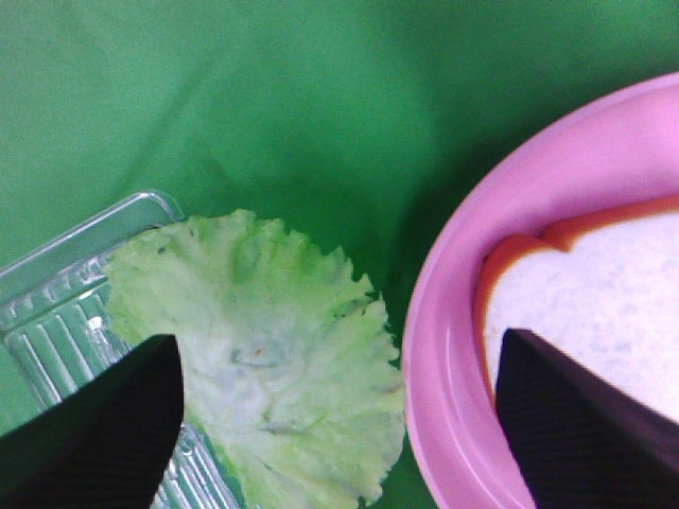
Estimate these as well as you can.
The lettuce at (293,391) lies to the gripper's left.
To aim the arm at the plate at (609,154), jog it 9 cm right and 3 cm up.
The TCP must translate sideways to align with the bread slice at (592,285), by 9 cm right.
